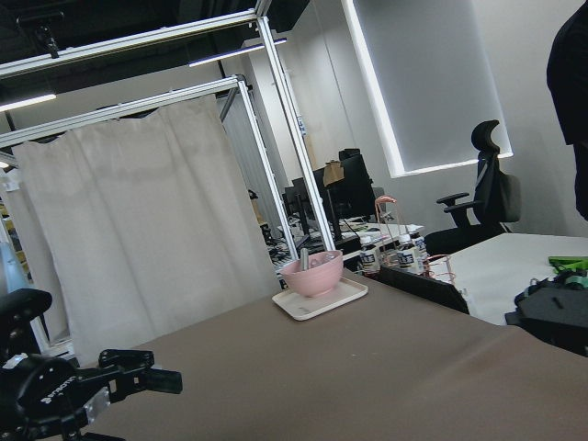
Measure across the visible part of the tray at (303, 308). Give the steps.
Physical size ≈ 25.5 cm
Edge pixels: (282, 307), (367, 289)
Size in pixels = √((367 - 282)² + (307 - 289)²) = 87 px
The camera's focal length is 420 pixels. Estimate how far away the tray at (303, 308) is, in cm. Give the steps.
Distance from the camera = focal length × physical size / size in pixels = 420 × 25.5 / 87 = 123.1 cm
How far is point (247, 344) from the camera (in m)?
1.049
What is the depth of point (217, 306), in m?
1.965
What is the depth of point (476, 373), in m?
0.630
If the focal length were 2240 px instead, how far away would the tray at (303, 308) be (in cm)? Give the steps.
Distance from the camera = focal length × physical size / size in pixels = 2240 × 25.5 / 87 = 656.6 cm
